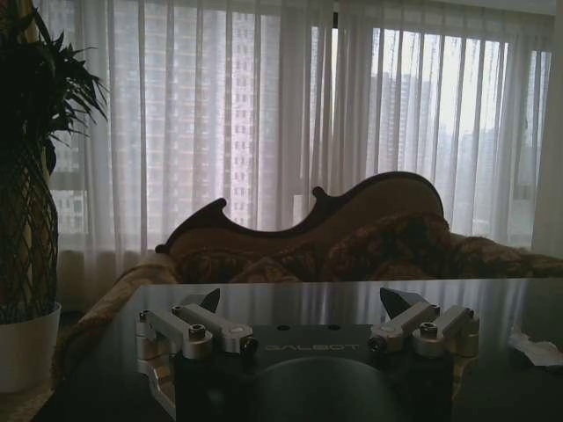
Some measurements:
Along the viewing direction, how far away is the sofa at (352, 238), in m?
1.823 m, roughly.
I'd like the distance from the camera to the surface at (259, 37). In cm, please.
The depth is 239.3 cm.
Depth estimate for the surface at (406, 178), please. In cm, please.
Depth: 203.2 cm.
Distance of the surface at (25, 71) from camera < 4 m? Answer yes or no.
yes
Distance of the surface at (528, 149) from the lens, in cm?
Approximately 287.7 cm.
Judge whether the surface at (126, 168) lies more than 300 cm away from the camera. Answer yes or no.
no
